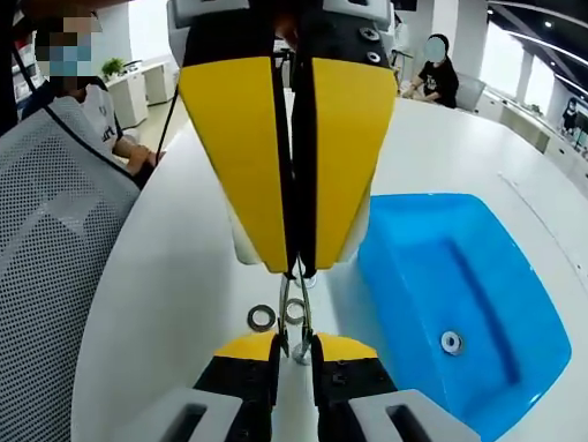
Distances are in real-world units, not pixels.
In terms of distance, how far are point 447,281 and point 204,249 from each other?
202 millimetres

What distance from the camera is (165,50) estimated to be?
305.7cm

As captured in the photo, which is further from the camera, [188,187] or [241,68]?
[188,187]

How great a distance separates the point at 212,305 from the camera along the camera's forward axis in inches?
6.05

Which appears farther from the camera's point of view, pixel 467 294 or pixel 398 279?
pixel 467 294

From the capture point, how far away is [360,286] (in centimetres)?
16.9

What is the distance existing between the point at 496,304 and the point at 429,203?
0.10 meters

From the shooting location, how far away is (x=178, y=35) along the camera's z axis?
1.95 inches

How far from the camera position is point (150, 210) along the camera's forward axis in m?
0.22

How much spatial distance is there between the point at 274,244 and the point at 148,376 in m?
0.14

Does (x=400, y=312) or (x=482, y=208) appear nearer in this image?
(x=400, y=312)

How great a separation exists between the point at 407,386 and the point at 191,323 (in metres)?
0.14

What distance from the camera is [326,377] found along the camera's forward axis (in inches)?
2.70

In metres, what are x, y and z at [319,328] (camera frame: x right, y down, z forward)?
(0.016, 0.069, 0.145)

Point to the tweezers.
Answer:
(307,305)

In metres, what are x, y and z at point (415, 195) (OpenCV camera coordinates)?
(0.090, -0.019, 0.165)

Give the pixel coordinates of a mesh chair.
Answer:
(20,276)

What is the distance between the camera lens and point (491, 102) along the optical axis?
1.90m

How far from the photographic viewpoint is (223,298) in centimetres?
15.9
